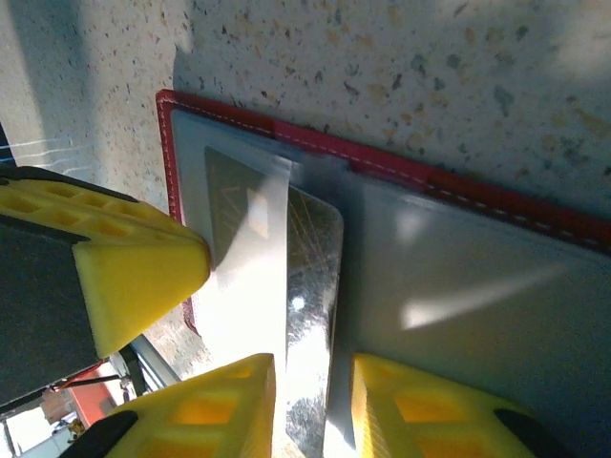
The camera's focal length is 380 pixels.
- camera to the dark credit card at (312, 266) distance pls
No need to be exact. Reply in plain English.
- Close to 9 centimetres.
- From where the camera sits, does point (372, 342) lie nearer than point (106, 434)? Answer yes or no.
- no
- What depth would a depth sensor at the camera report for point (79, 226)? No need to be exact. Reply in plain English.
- Roughly 10 centimetres.
